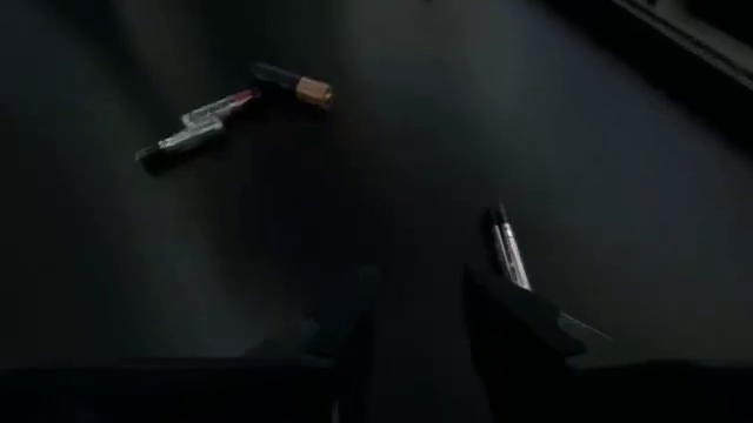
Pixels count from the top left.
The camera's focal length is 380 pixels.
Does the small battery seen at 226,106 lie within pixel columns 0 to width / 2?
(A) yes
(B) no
(A)
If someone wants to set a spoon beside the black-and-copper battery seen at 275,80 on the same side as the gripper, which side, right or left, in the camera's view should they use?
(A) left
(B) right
(B)
